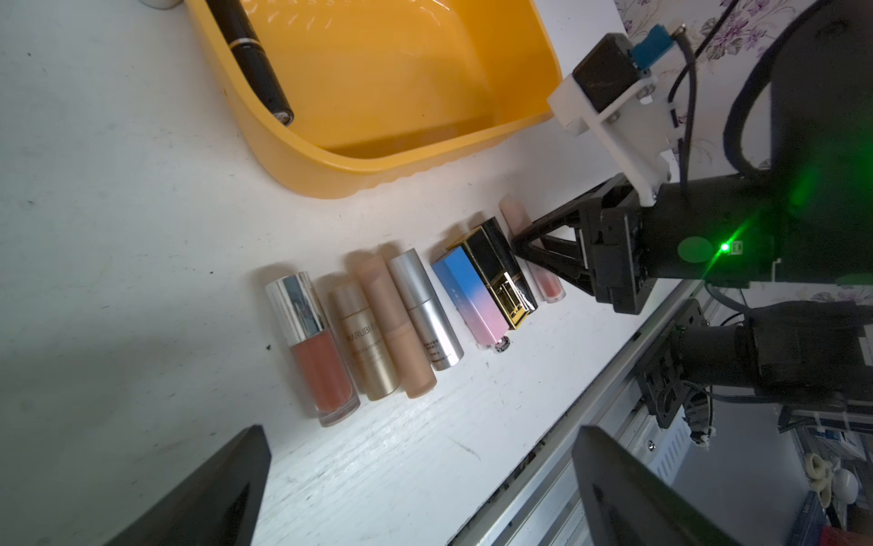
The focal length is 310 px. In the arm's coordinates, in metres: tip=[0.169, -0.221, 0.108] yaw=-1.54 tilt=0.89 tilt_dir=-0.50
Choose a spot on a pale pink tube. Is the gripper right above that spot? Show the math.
Pale pink tube: pixel (514, 211)
Going straight down, the gripper lands at: (352, 409)
Gap right in the picture: about 0.141 m
Gap up in the picture: about 0.143 m
Picture right, in the arm's axes = (cos(yaw), sin(yaw)) = (cos(-1.54), sin(-1.54)) = (0.031, -1.000)
Picture up, in the arm's axes = (-sin(yaw), cos(yaw)) = (1.000, 0.031)
Move = gap right * picture right + gap up * picture up = 0.141 * (0.031, -1.000) + 0.143 * (1.000, 0.031) = (0.147, -0.137) m
New position = tip + move = (0.169, -0.221) + (0.147, -0.137) = (0.316, -0.358) m
Distance to move = sqrt(0.147^2 + (-0.137)^2) = 0.201 m
Lined up (within 0.02 m)? 0.201 >= 0.02, so no
